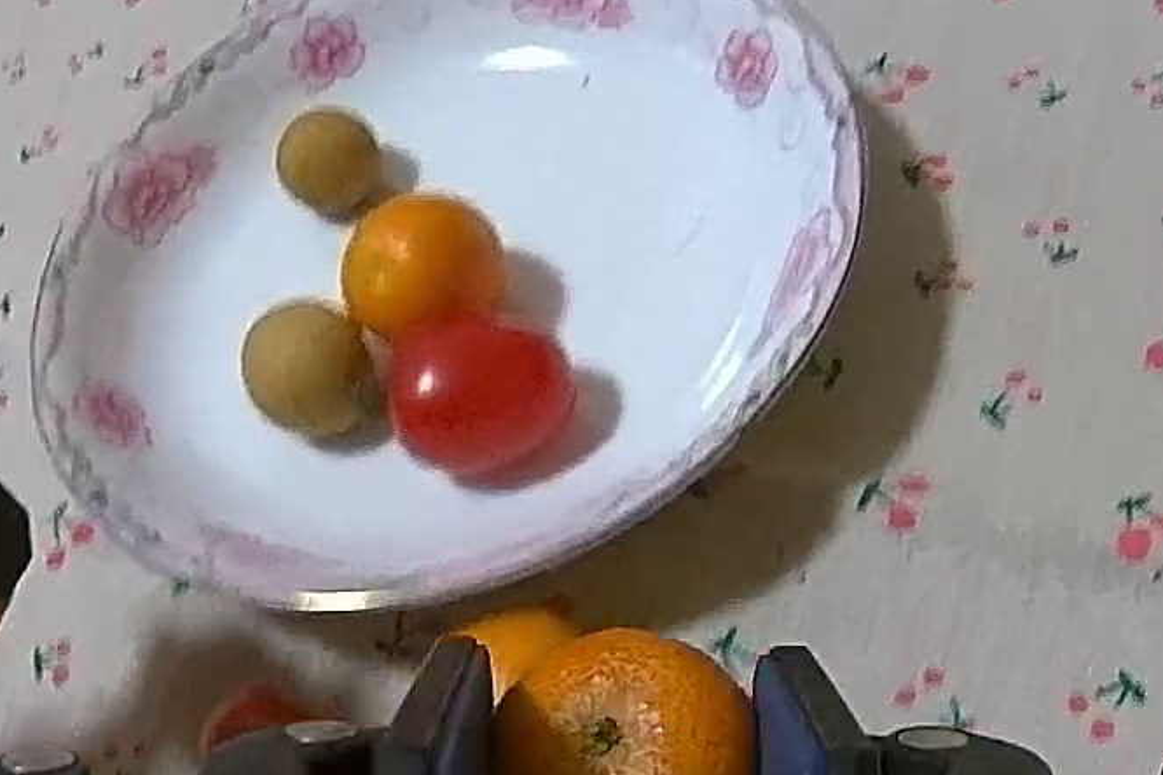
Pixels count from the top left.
Going from the red tomato near x=481, y=391 to the yellow-green fruit near x=306, y=360 in camera left/right, up/down and forward/back terms: 3.7cm to the left, 0.6cm up and 1.8cm forward.
from the camera's view, the yellow-green fruit near x=306, y=360 is, relative to the flowered white plate near x=636, y=107, on the left.
